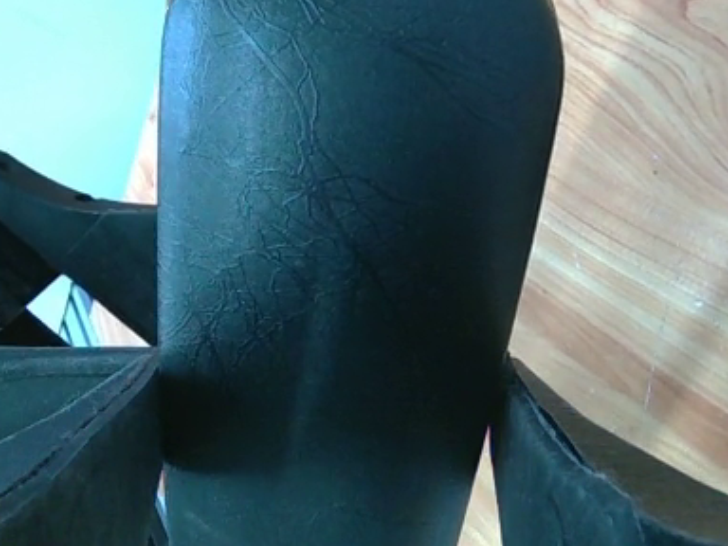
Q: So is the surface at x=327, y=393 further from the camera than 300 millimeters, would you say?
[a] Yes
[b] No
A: b
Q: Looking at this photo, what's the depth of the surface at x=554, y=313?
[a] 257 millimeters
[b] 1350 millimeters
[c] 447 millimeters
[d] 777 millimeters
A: a
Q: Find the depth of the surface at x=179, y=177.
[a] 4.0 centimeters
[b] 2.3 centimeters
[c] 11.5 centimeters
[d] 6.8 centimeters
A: c
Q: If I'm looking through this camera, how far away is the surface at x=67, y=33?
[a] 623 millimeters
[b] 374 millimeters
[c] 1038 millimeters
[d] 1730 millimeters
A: a
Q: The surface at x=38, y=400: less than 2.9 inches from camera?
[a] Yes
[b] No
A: b
